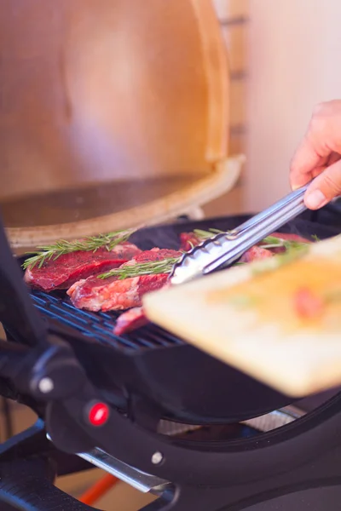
Distance of the steak slice near 78,266 from the lens? Give it in cm. Digits only.
Answer:
131.6
Not the pixel distance, the real one: how far is the steak slice near 78,266 from the stainless steel tongs near 237,239? Give it in cm. Digits only.
Answer:
21.5
From the camera, how far is the stainless steel tongs near 237,239? Give it in cm. Digits only.
Answer:
124.2
Measure the straight-line distance from point 263,299 to point 65,420. Give it in cm. Digits only.
Answer:
25.6
Which has the larger distance to the camera, point 263,299 or point 150,279?
Answer:
point 150,279
Can you tell how far point 141,419 is from the camera? Give it in cm. Digits only.
Answer:
114.6
What's the camera depth reading for point 65,420? Give it in cm. Digits only.
Answer:
109.6
